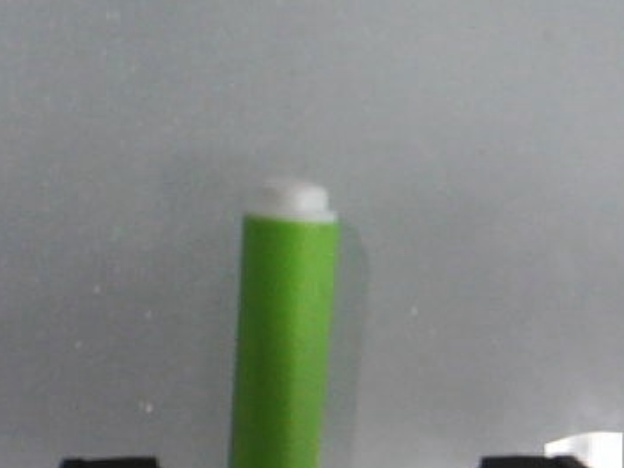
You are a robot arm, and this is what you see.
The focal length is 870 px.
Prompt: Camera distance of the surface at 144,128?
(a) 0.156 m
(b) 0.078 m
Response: a

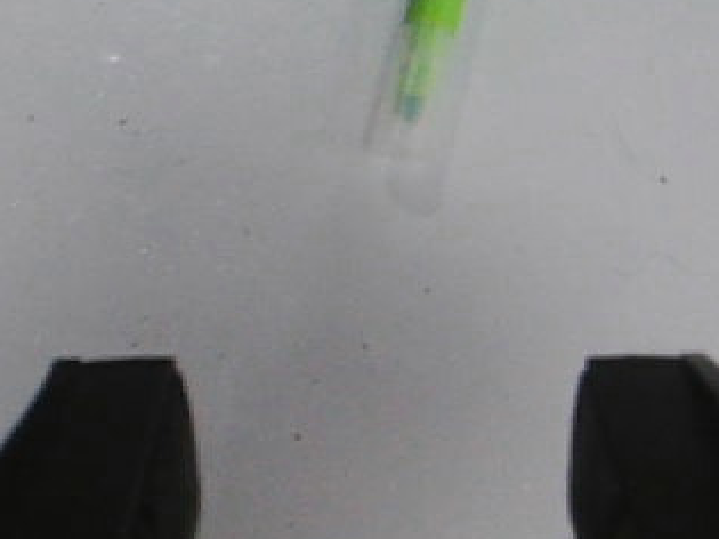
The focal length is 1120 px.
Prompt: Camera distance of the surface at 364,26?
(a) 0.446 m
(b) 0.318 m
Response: b

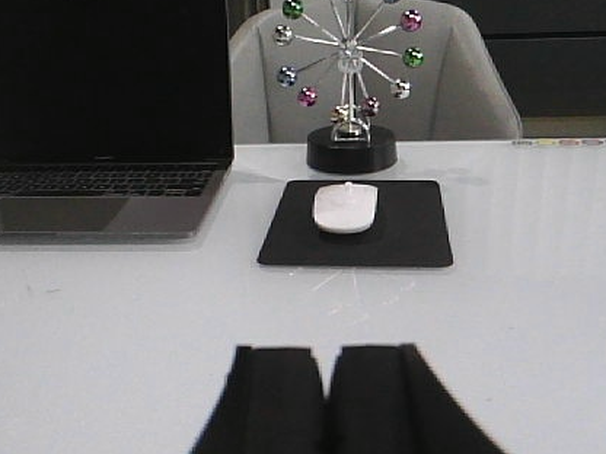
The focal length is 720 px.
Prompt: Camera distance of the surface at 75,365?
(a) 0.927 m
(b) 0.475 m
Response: b

